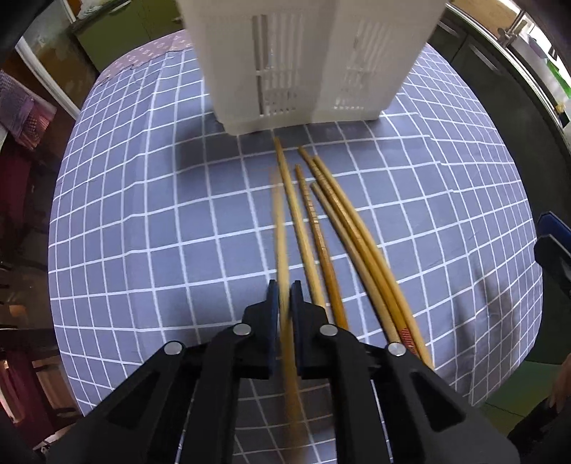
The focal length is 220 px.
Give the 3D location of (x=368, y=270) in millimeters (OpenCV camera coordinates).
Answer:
(55, 23, 131)

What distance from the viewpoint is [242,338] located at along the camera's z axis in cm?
7.3

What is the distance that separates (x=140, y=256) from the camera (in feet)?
0.435

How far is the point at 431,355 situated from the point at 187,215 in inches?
8.19

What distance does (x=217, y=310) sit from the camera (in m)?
0.127

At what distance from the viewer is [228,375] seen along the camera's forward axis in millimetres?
55

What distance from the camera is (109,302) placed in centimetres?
12.4

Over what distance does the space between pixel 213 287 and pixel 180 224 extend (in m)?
0.049

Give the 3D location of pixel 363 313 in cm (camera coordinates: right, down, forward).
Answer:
(5.1, 5.1, 12.8)

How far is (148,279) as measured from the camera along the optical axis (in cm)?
12.9

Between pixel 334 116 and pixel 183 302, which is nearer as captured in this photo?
pixel 183 302

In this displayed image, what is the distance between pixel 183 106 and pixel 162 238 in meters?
0.123

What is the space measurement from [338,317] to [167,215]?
0.438 ft

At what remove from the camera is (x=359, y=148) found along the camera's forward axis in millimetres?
153

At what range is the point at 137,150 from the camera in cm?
15.2

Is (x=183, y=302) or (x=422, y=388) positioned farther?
(x=183, y=302)

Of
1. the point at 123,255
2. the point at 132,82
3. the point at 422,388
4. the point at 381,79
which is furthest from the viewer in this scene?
the point at 132,82
